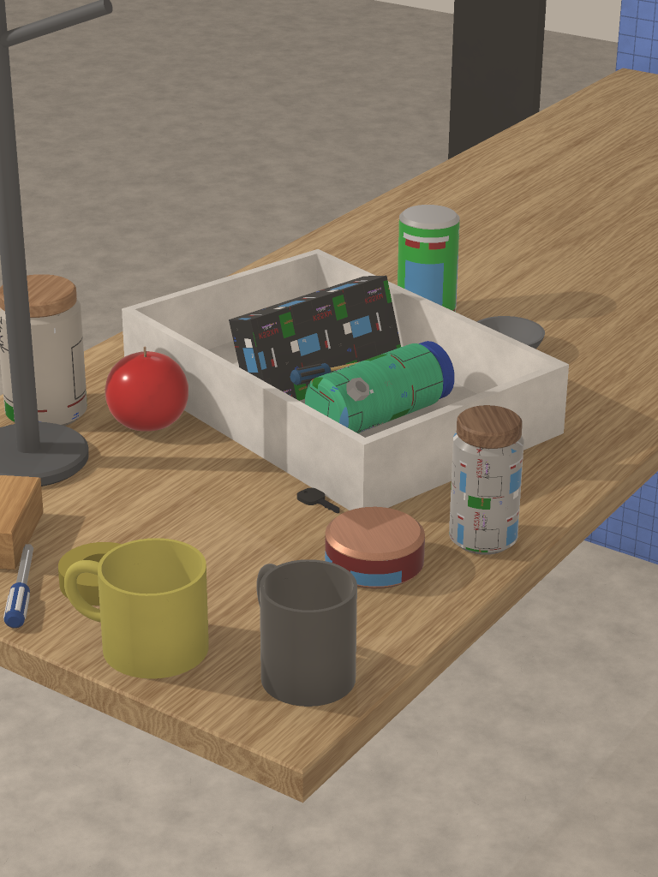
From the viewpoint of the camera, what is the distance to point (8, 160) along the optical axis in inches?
60.38

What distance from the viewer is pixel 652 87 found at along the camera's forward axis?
2761mm

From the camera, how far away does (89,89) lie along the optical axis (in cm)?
573.3

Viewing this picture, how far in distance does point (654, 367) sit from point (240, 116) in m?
3.793

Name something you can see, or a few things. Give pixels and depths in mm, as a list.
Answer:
- can (376, 545): 1484 mm
- key (315, 498): 1615 mm

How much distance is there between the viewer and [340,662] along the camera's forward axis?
1337 mm

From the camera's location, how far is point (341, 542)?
4.882 ft

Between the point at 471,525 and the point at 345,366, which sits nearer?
the point at 471,525

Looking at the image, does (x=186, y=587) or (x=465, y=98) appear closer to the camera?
(x=186, y=587)

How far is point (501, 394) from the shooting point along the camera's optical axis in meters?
1.655

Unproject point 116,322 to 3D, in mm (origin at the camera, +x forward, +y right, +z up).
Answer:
(4121, -493, 270)

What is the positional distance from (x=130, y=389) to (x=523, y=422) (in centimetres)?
37.7

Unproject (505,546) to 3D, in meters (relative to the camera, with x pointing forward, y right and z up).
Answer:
(1.535, 0.153, -0.094)

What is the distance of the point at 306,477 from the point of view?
5.391 feet

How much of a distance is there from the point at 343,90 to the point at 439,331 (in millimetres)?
4046

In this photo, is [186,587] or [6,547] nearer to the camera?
[186,587]

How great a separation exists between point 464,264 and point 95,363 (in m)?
0.496

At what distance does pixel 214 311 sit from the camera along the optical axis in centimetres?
188.4
